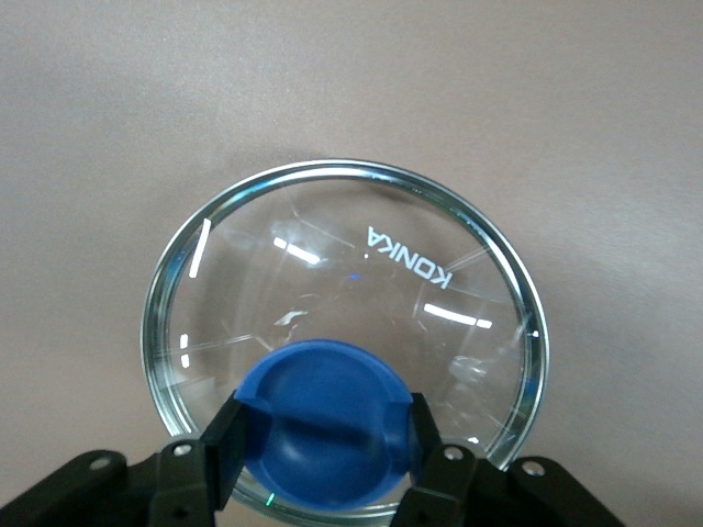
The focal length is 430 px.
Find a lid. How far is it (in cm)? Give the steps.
Pixel: (363, 255)
Edges: (152, 286), (544, 325)
Apparent size = √((544 - 152)² + (325 - 286)²) = 394 px
True size ≈ 17.1 cm
Depth = focal length · true size / apparent size = 430 · 17.1 / 394 = 18.7 cm
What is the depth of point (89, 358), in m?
0.229
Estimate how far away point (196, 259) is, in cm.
19.4
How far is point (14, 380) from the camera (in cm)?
23.3
